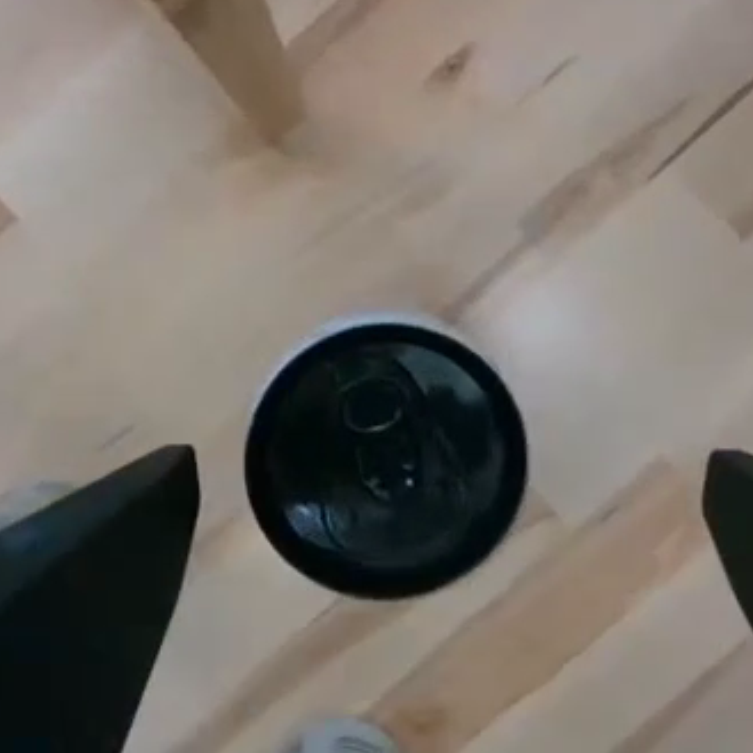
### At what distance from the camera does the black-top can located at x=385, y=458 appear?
It's roughly 141mm from the lens.

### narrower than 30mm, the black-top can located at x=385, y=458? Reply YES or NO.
NO

